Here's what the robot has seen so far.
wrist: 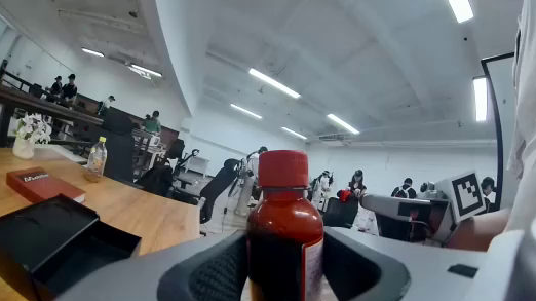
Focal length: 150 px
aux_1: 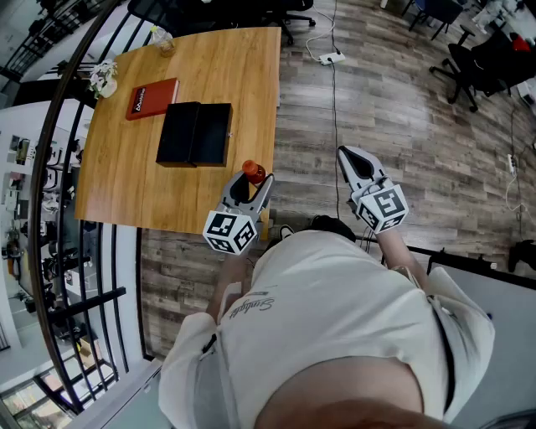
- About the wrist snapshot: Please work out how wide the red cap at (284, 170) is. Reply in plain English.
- Roughly 3.1 centimeters.
